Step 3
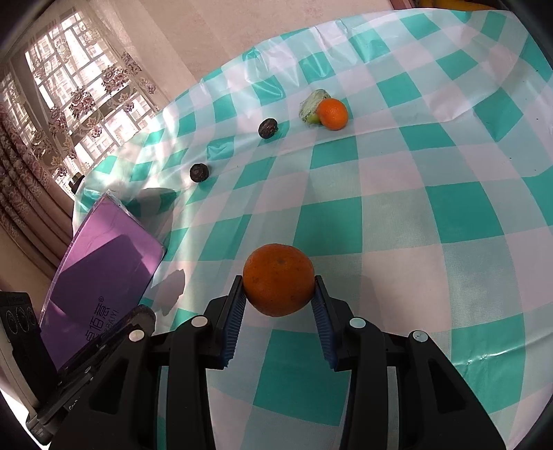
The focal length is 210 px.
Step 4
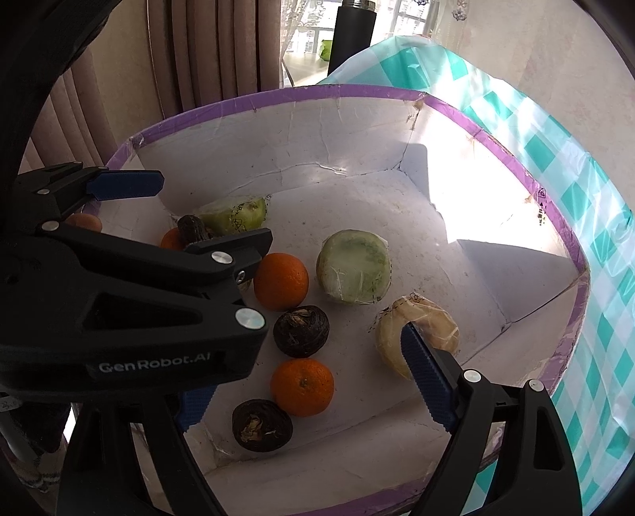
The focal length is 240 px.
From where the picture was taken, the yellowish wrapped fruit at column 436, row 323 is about 159 mm away.
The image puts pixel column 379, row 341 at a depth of 159 mm.
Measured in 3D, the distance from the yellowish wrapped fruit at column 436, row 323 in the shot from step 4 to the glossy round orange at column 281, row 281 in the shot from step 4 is 116 mm.
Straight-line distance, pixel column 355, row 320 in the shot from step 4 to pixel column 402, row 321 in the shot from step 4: 41 mm.
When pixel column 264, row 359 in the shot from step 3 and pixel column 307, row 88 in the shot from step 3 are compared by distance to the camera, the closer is pixel column 264, row 359 in the shot from step 3.
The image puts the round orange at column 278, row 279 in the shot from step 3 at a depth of 102 mm.
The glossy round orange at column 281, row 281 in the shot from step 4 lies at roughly 169 mm from the camera.
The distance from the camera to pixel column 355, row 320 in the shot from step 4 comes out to 192 mm.
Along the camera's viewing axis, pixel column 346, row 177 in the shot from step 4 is 279 mm out.
